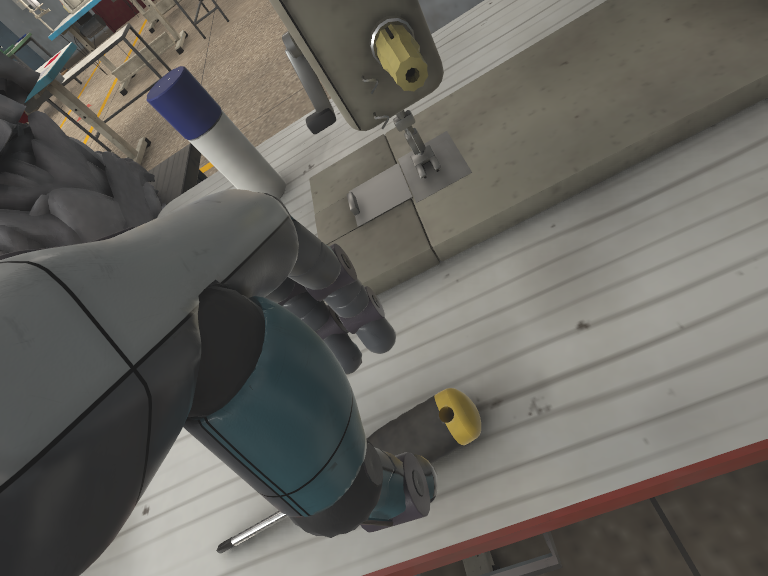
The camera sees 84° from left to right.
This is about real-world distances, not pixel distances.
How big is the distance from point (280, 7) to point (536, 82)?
0.238 meters

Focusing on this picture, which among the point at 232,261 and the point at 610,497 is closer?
the point at 232,261

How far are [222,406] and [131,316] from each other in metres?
0.029

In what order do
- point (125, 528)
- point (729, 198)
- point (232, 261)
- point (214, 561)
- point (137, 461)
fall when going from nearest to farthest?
1. point (137, 461)
2. point (232, 261)
3. point (729, 198)
4. point (214, 561)
5. point (125, 528)

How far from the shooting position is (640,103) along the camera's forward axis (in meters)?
0.308

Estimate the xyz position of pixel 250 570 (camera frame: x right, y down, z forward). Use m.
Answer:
(-0.088, 0.185, 0.278)

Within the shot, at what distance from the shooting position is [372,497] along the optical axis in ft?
0.394

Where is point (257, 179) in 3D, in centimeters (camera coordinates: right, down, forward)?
(-14.4, -12.4, 48.4)

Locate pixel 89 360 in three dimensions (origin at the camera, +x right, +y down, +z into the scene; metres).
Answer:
(-0.047, 0.011, 0.067)

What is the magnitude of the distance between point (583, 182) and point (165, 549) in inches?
16.24

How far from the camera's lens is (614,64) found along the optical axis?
34.1 centimetres

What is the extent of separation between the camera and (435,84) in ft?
0.932

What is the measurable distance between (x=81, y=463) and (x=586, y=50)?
1.443ft

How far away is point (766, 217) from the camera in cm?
24.8

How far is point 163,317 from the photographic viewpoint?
81mm

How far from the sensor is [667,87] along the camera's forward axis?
0.998ft

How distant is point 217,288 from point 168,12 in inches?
323.09

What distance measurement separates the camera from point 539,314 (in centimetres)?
28.1

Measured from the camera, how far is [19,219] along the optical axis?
22.60 inches

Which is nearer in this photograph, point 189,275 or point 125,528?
point 189,275

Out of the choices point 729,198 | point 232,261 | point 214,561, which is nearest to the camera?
point 232,261

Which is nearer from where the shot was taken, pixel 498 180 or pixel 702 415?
pixel 702 415

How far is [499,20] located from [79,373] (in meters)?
0.574
